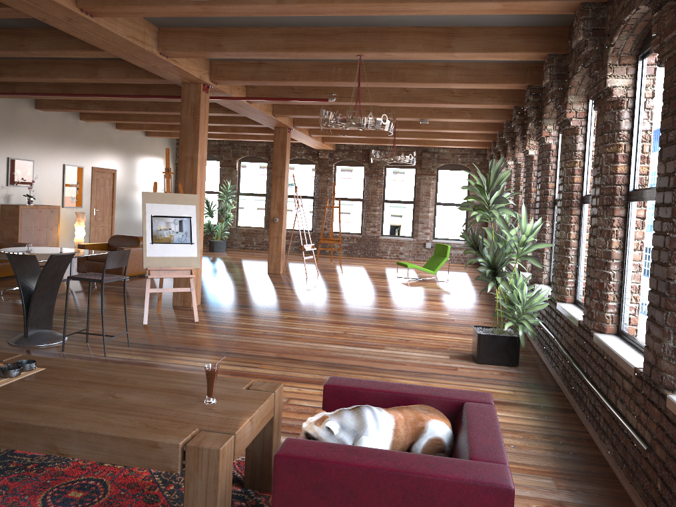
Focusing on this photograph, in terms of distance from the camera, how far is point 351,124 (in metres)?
5.88

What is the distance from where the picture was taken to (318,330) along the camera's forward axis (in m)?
7.20

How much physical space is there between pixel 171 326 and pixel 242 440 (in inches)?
182

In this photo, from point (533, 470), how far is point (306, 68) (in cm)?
574

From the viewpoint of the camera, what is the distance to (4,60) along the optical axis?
27.7 feet

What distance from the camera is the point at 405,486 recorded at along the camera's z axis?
2.12 meters

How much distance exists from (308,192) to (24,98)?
317 inches

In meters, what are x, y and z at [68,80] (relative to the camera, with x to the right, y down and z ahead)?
(-3.89, -2.51, 8.43)

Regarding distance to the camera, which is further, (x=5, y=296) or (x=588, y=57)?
(x=5, y=296)

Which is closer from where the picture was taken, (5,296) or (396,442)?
(396,442)

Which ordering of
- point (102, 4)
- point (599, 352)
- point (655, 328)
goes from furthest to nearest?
point (102, 4)
point (599, 352)
point (655, 328)

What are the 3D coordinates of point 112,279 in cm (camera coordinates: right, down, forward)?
(-215, 25, 563)

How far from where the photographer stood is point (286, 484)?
2203 millimetres

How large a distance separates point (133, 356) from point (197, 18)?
3477mm

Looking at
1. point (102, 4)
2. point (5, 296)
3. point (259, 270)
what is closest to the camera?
point (102, 4)

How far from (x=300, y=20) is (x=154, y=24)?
1680 mm

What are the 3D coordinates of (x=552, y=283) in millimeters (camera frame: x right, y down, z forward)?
(2198, 305, 6072)

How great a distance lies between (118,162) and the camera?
1478 centimetres

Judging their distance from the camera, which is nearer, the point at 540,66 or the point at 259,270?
the point at 540,66

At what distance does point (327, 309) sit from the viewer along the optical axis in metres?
8.63

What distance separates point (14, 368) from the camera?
10.3ft

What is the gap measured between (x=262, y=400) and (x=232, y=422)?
31cm

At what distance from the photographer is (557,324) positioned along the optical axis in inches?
226
